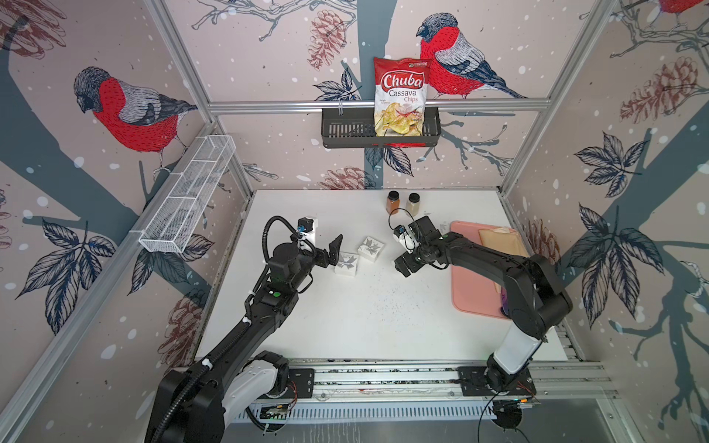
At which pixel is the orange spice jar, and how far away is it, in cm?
(393, 200), 108.1 cm
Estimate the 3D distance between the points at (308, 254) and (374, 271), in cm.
34.7
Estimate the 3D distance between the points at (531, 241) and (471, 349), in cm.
54.1
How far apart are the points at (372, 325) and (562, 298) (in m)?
0.529
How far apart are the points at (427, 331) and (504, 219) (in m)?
0.598
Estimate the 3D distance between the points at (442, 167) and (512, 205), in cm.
37.0
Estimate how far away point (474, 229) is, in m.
1.080
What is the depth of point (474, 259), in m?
0.585
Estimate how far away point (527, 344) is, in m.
0.537
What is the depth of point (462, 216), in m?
1.148
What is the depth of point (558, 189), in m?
0.923
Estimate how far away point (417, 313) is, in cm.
87.7
